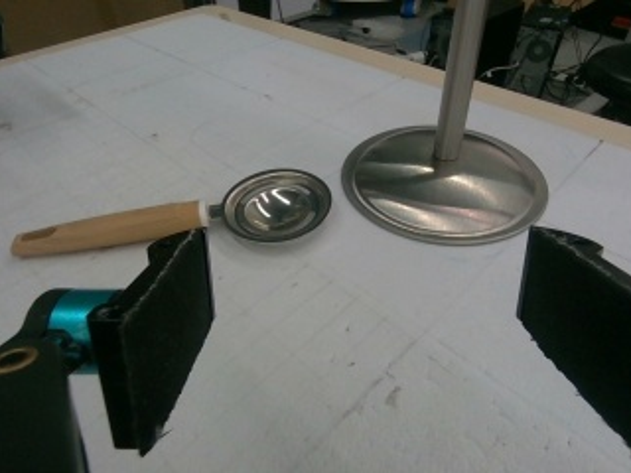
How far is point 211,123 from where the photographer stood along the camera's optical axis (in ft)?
1.301

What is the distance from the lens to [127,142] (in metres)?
0.377

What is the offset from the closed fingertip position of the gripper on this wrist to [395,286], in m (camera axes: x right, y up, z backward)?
(0.035, -0.022, -0.130)

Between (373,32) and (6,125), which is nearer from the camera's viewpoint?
(6,125)

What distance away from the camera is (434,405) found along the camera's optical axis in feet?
0.623

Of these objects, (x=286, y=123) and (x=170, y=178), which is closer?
(x=170, y=178)

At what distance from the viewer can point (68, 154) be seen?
1.201 ft

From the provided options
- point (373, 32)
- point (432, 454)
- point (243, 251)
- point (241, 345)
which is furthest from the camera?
point (373, 32)

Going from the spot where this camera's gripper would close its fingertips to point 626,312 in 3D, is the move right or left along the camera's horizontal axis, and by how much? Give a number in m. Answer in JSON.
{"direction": "right", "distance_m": 0.041}

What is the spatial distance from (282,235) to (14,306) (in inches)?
6.21

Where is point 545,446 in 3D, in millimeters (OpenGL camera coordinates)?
(95, -87, -174)

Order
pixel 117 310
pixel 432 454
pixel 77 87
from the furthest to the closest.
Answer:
pixel 77 87 > pixel 432 454 > pixel 117 310

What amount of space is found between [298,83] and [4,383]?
437mm

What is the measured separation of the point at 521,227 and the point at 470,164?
6.5 centimetres

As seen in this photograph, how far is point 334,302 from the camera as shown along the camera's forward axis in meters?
0.236

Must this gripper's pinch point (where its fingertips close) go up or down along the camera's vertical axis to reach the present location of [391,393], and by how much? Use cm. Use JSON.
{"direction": "down", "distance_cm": 6.5}

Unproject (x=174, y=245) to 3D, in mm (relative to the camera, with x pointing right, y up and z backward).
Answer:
(-29, -2, -89)

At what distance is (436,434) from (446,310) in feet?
0.223

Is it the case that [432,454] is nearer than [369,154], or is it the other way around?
[432,454]

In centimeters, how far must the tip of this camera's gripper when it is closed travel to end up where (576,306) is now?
5.1

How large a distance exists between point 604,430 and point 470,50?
0.208m

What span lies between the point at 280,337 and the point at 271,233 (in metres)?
0.074

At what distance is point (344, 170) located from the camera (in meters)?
0.325

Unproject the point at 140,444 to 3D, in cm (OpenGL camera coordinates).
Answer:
(-2.8, -3.4, -7.0)

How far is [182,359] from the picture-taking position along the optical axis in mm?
85

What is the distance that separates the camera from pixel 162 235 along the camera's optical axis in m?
0.272

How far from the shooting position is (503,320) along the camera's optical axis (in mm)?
221
